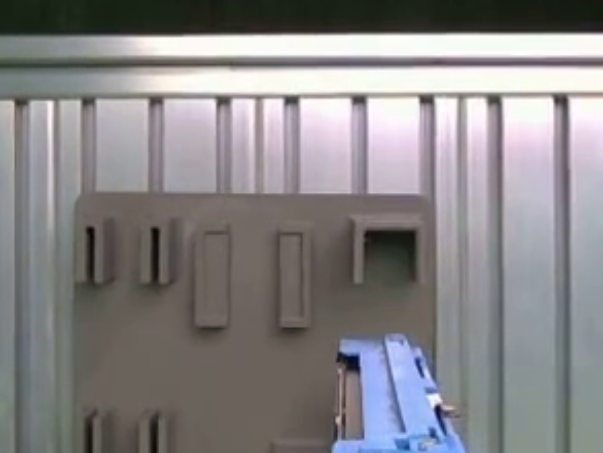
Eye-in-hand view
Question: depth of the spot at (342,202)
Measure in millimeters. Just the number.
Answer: 469

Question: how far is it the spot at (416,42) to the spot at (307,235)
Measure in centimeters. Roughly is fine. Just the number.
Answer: 13

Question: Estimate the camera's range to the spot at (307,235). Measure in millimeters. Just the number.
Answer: 463

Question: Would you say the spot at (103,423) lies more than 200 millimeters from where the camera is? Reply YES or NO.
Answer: YES

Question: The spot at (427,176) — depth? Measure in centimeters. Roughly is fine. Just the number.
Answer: 48

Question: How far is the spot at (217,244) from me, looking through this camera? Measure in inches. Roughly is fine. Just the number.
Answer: 18

